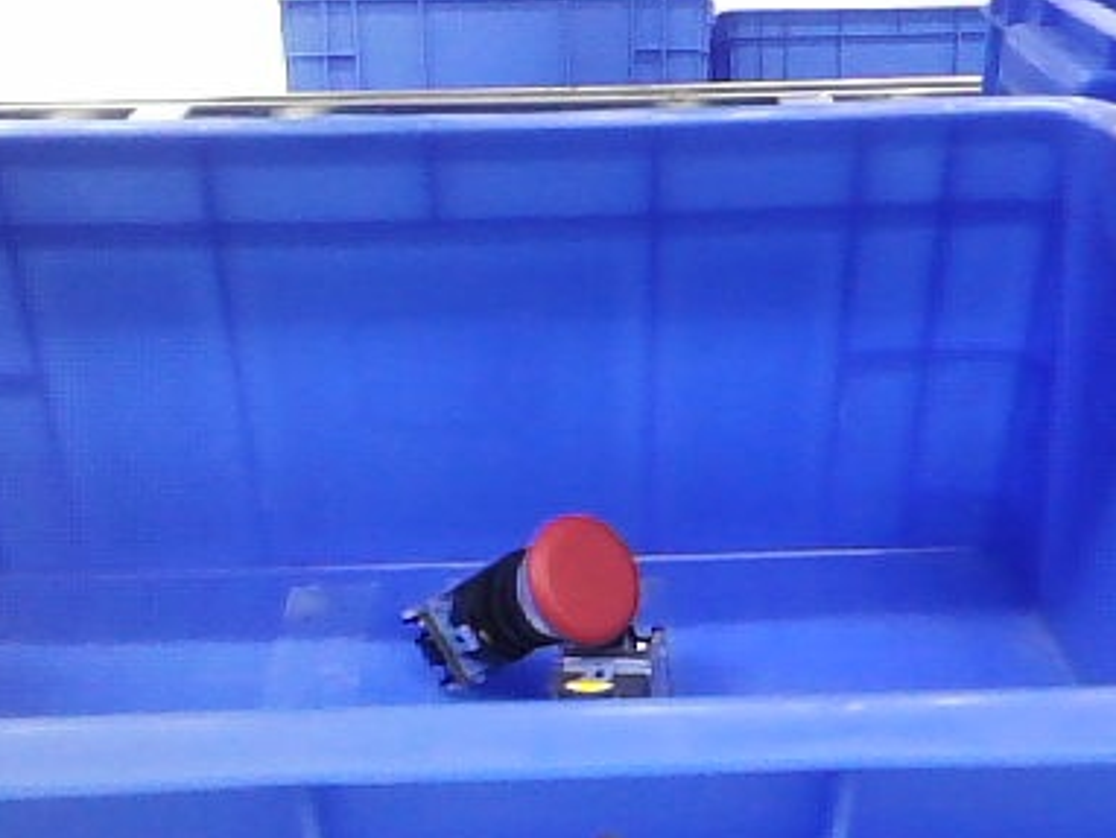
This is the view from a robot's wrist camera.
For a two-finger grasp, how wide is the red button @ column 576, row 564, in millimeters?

33 millimeters

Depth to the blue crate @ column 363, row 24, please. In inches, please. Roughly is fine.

55 inches

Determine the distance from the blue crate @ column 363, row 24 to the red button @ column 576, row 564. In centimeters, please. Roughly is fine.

114 centimeters

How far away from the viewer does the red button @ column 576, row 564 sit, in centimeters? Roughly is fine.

41 centimeters

